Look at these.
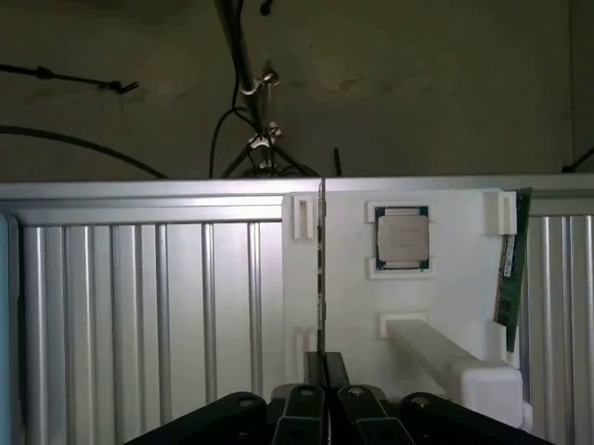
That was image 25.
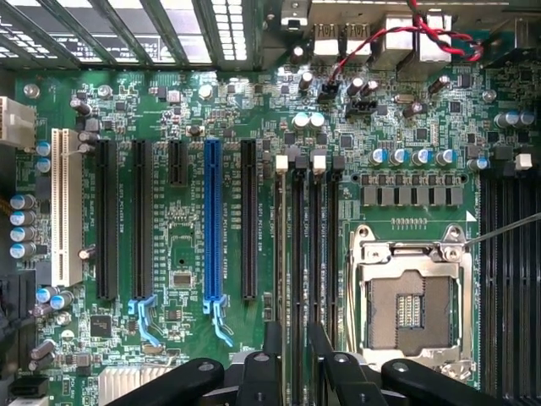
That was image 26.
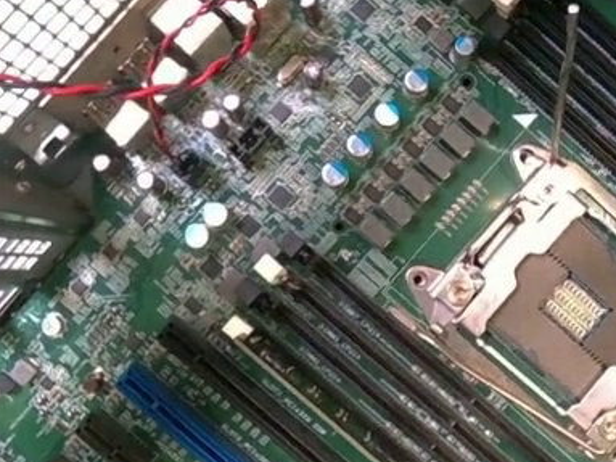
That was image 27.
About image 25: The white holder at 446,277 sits thirty-one centimetres from the camera.
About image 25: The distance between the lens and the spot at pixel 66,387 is thirty-one centimetres.
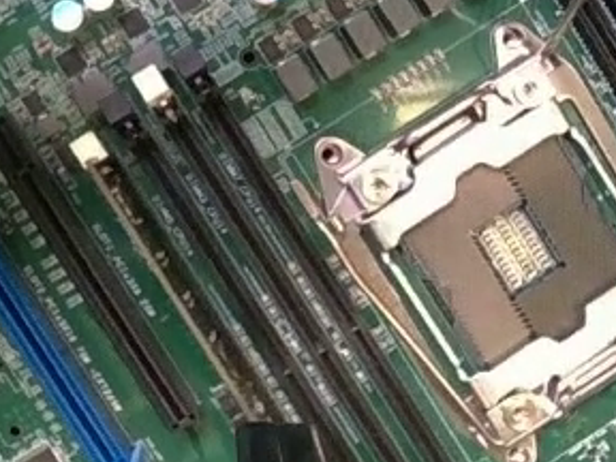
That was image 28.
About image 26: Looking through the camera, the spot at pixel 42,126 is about nineteen centimetres away.
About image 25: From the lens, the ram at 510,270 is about thirty centimetres away.
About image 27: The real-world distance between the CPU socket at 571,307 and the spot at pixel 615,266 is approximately two centimetres.
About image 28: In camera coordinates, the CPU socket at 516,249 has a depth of twenty-three centimetres.
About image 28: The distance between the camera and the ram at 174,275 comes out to twenty-two centimetres.
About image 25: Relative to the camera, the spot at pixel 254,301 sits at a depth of thirty-two centimetres.
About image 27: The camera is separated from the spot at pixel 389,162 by twenty-two centimetres.
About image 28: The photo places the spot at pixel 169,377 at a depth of twenty-two centimetres.
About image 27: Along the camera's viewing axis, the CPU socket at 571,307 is twenty-one centimetres out.
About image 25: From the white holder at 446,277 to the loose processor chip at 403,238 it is six centimetres.
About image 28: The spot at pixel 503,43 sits twenty-three centimetres from the camera.
